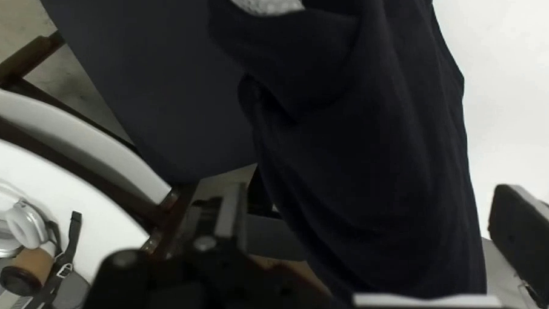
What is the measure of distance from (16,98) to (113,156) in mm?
214

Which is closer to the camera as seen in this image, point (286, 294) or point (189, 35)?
point (286, 294)

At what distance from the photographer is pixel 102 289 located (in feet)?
0.313

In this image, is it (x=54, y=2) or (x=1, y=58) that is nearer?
(x=54, y=2)

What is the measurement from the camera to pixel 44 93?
0.967 m

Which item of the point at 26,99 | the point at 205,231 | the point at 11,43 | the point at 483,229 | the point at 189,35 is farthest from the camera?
the point at 11,43

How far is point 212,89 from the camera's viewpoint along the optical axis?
780mm

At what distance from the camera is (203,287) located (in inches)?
4.35

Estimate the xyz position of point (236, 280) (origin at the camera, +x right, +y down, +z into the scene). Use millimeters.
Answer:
(-8, 28, 100)

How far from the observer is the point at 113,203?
81.7cm

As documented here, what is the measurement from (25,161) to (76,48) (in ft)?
0.714

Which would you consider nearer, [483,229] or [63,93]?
[483,229]

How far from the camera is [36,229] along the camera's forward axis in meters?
0.857

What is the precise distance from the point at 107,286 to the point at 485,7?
1.592ft

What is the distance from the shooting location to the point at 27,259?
0.869m

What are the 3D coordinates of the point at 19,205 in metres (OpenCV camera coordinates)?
(-0.475, 0.095, 0.842)

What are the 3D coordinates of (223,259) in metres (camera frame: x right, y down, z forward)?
(-0.012, 0.025, 0.108)

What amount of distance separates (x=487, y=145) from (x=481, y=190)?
0.229 feet

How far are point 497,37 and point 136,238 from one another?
68.4cm

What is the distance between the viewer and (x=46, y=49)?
1113 mm

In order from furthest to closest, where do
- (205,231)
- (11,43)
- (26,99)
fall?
(11,43) → (26,99) → (205,231)

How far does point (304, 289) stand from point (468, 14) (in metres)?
0.464

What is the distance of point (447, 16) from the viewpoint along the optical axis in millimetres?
472
